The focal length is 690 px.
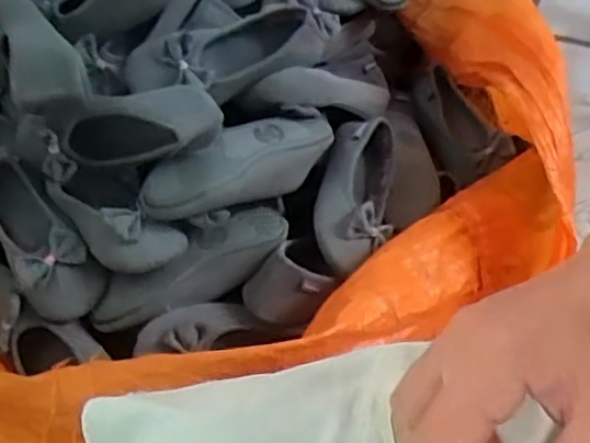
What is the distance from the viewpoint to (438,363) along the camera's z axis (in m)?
0.267

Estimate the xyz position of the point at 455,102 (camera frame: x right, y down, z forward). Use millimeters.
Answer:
(238, -176, 1017)

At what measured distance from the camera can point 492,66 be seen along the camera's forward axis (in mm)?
849

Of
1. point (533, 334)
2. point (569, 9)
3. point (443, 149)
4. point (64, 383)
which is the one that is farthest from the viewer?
point (569, 9)

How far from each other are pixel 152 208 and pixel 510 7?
52.5cm

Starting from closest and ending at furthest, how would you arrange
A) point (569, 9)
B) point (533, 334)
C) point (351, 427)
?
point (533, 334) < point (351, 427) < point (569, 9)

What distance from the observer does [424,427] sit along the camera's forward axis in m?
0.255

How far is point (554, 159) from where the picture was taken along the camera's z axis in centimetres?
74.3

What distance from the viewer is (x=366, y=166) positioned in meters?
0.880

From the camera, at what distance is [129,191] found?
0.833 meters

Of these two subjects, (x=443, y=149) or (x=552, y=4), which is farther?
(x=552, y=4)

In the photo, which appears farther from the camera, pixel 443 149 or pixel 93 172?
pixel 443 149

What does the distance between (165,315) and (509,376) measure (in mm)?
556

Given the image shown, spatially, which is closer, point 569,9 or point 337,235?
point 337,235

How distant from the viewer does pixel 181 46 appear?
2.609 ft

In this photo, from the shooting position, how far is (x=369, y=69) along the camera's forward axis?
1020mm

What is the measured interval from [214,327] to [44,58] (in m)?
0.334

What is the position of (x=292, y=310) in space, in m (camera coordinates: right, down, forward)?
(-0.003, 0.099, 0.760)

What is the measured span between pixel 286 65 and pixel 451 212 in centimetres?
26.6

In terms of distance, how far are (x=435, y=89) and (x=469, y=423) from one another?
82.9cm

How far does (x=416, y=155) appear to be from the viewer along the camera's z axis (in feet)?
3.118

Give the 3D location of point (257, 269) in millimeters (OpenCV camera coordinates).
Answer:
(-44, 55, 794)

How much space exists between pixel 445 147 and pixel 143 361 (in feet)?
2.035
